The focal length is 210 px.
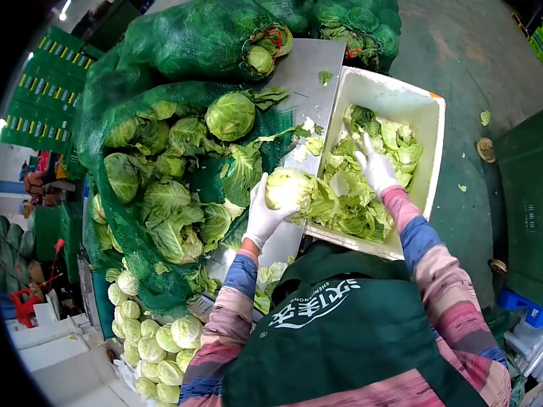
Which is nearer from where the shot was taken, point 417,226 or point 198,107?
point 417,226

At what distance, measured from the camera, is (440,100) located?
1.731 feet

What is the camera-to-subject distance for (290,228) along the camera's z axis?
1.890ft

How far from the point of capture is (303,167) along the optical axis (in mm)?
588

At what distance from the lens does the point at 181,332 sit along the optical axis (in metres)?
0.551

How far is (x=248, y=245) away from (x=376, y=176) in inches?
12.08

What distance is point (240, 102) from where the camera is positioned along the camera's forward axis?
52.6 centimetres

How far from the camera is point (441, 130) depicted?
0.526 meters

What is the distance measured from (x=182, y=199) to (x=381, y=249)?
25.49 inches

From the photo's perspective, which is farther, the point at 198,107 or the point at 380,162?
the point at 198,107

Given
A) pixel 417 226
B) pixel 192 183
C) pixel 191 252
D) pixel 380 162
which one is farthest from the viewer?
pixel 192 183

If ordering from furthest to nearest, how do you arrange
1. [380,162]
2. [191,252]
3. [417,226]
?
[191,252]
[380,162]
[417,226]

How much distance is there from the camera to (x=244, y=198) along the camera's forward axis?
1.950 ft

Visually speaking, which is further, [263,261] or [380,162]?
[263,261]

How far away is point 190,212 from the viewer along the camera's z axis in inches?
21.54

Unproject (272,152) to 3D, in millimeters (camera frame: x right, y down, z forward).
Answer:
(0, -141, 570)

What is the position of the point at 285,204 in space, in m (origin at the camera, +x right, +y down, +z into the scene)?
(0.030, 0.002, 0.462)

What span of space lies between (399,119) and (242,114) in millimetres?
794

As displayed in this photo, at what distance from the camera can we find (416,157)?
737mm

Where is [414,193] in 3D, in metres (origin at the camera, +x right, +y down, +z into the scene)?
(0.568, -0.045, 0.691)

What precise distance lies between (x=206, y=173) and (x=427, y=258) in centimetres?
66.4

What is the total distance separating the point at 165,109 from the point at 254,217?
0.409 metres

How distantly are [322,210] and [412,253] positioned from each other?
0.297 meters
